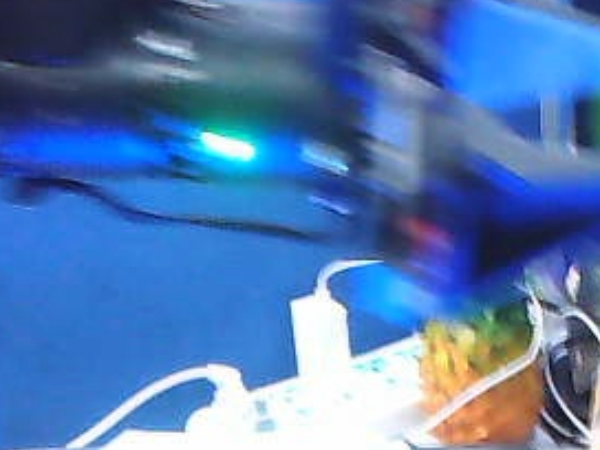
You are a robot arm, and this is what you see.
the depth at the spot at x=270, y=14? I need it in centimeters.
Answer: Approx. 30.2 centimeters.
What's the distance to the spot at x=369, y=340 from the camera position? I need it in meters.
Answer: Approx. 0.950 meters.
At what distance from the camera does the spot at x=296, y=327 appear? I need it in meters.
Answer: Approx. 0.878 meters.
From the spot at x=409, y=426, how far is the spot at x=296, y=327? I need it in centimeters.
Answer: Approx. 13.7 centimeters.
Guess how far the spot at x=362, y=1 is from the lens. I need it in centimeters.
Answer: Approx. 28.4 centimeters.
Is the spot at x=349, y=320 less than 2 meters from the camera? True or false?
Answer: True.
